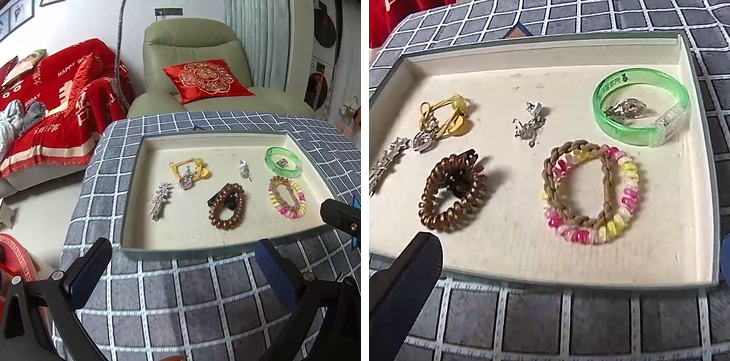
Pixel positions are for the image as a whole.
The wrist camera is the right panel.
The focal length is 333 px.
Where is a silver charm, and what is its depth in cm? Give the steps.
Location: (530, 124)
Opposite edges: (521, 139), (537, 102)
Apparent size = √((537 − 521)² + (139 − 102)²) = 40 px
True size ≈ 3.2 cm
Distance from the camera = focal length × true size / apparent size = 333 × 3.2 / 40 = 26.6 cm
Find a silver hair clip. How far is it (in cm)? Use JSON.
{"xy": [381, 168], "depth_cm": 24.7}
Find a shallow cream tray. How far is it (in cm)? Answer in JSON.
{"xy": [696, 109], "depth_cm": 22.3}
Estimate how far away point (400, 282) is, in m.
0.08
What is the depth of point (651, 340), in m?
0.15
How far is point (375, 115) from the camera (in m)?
0.28
